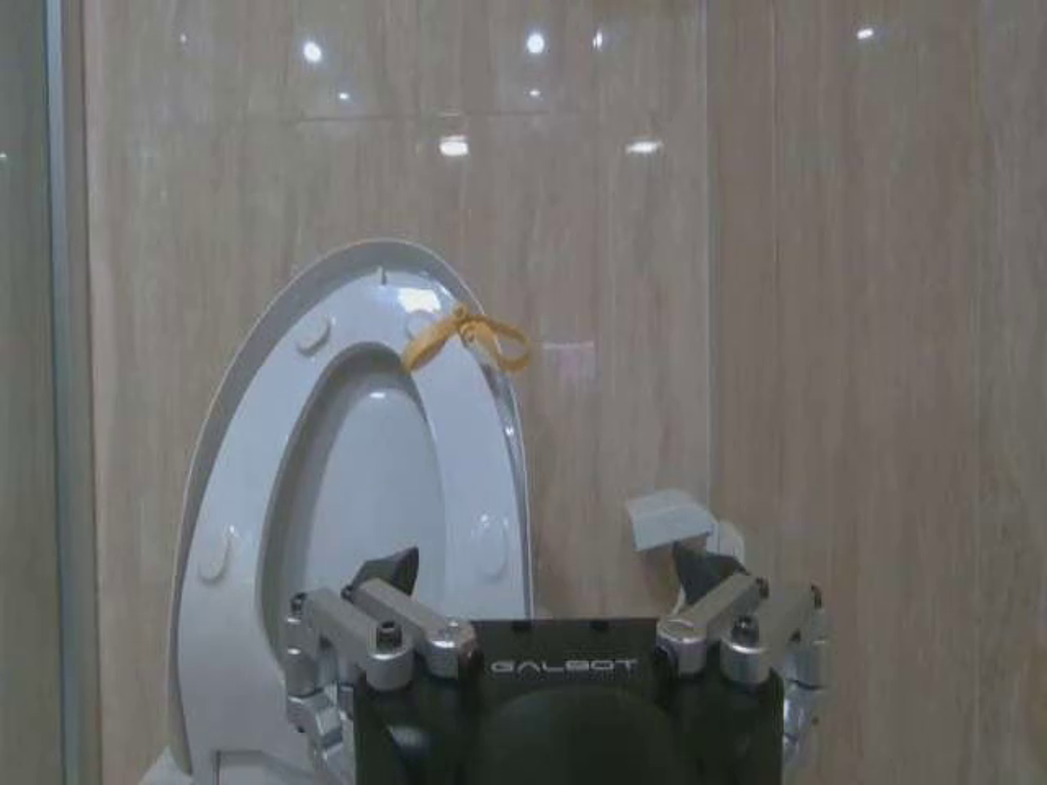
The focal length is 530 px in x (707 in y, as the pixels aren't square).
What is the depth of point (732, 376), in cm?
79.8
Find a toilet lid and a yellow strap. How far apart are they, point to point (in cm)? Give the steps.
Toilet lid: at (339, 458), depth: about 64.3 cm
Yellow strap: at (475, 327), depth: about 61.1 cm
Gap in the image plane: about 20.5 cm
Depth gap = 64.3 - 61.1 = 3.2 cm
Straight-line distance = sqrt(gap in the image plane^2 + depth gap^2) = sqrt(20.5^2 + 3.2^2) = 20.7 cm
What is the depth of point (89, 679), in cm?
88.6
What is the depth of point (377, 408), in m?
0.653
